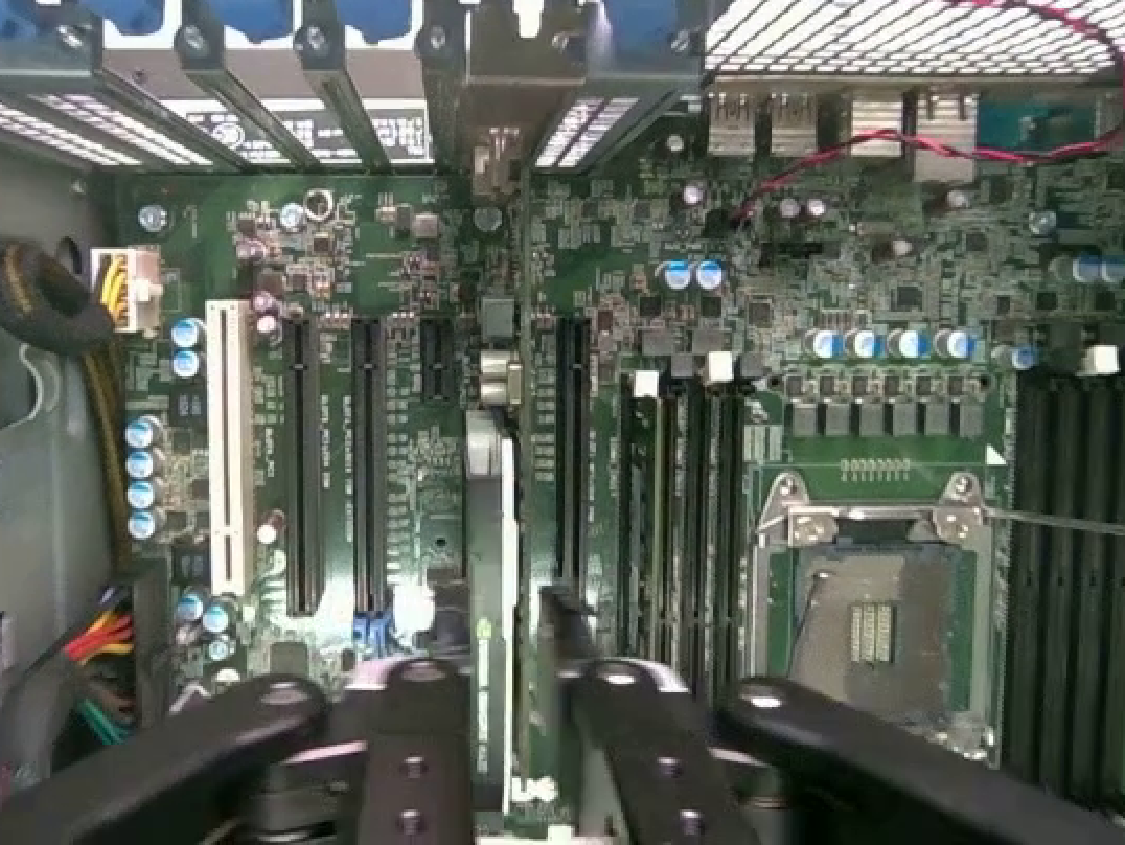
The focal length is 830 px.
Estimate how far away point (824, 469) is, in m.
0.253
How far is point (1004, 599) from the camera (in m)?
0.257
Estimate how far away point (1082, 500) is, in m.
0.254
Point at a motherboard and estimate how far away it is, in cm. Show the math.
Location: (778, 421)
Endpoints: (128, 494), (1118, 453)
Size in the image = √((1118 − 128)² + (494 − 453)²) = 991 px
Real size ≈ 30.2 cm
Distance from the camera = focal length × real size / size in the image = 830 × 30.2 / 991 = 25.3 cm
